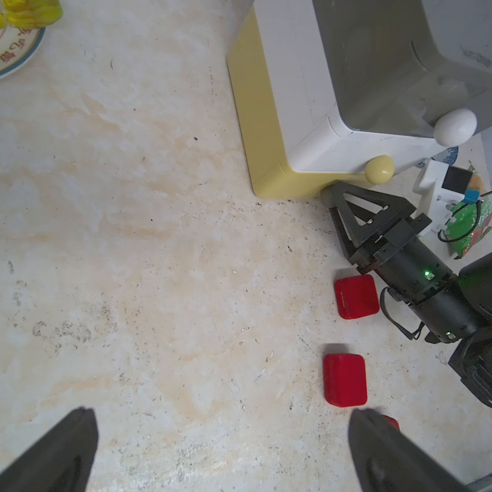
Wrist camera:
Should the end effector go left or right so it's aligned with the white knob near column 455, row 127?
right

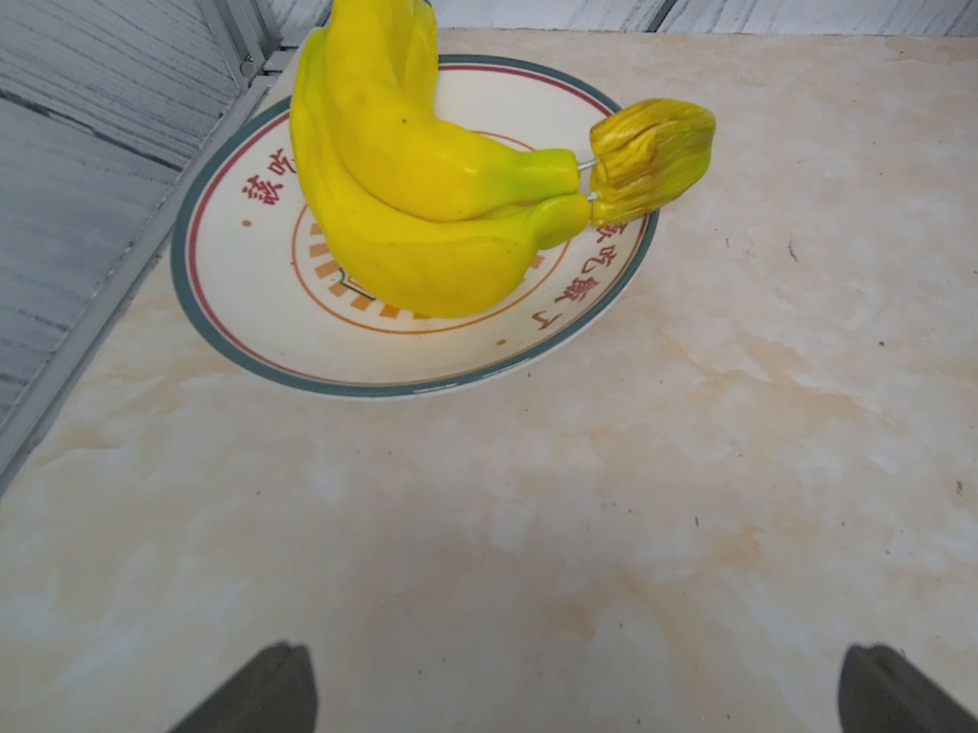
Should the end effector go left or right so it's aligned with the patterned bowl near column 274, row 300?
left

